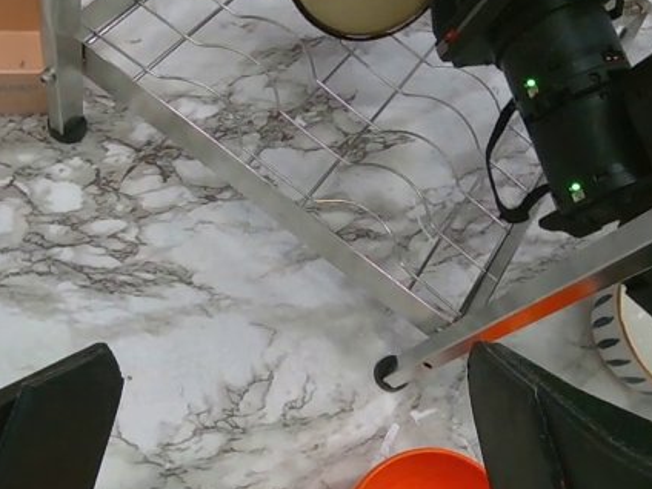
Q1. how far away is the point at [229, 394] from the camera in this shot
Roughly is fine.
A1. 36 cm.

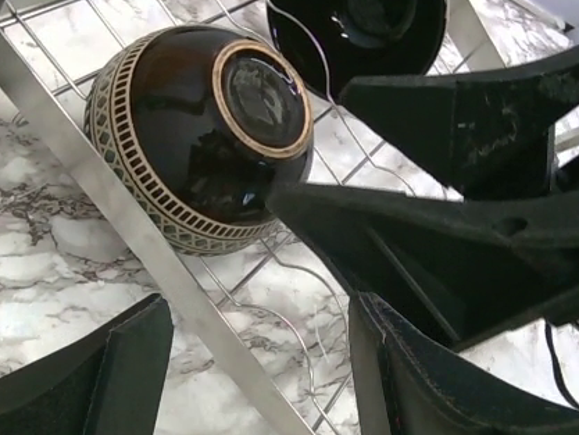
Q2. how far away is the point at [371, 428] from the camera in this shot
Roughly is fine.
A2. 11 cm.

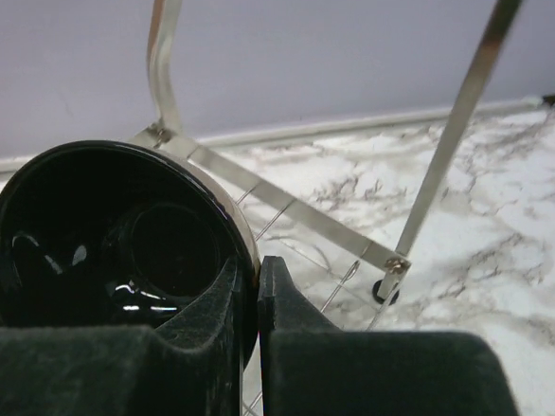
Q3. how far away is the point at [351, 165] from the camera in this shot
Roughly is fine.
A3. 45 cm.

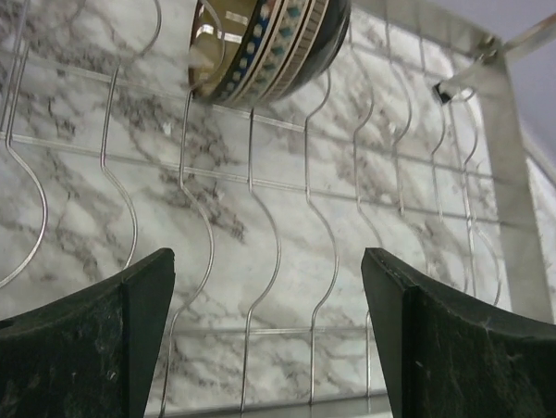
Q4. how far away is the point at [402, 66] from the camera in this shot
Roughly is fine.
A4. 37 cm.

